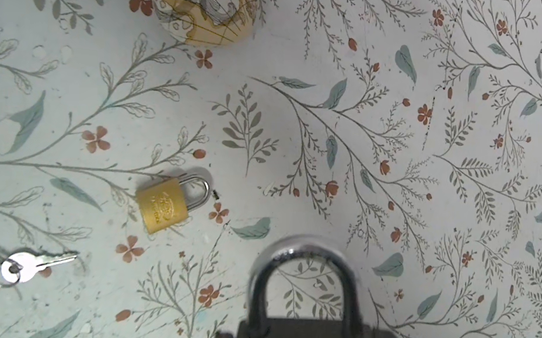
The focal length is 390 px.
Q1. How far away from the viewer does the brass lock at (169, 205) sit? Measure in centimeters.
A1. 23.9 cm

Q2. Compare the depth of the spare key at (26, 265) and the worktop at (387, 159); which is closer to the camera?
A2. The spare key

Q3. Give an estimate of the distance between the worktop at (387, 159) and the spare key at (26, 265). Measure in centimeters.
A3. 24.7 cm

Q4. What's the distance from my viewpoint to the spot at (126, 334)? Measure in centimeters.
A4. 24.9 cm

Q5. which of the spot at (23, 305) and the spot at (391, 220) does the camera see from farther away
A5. The spot at (391, 220)

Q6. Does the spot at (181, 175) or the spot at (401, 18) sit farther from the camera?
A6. The spot at (401, 18)

